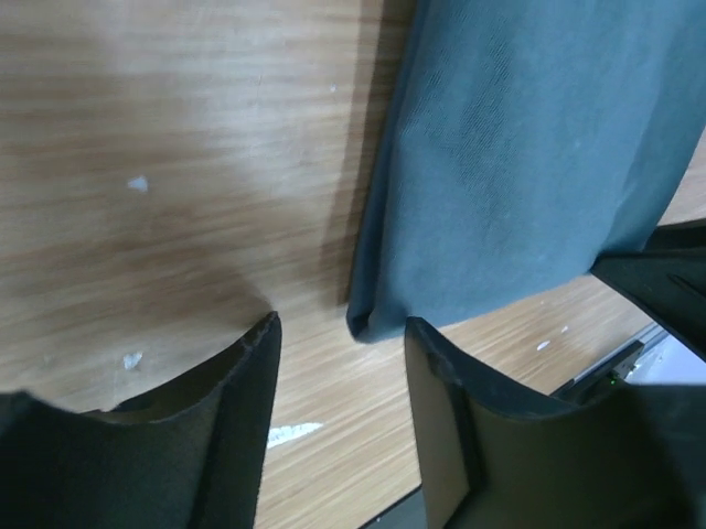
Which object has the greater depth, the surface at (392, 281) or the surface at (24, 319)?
The surface at (392, 281)
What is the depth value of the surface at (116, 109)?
3.6 inches
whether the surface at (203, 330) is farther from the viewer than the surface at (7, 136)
Yes
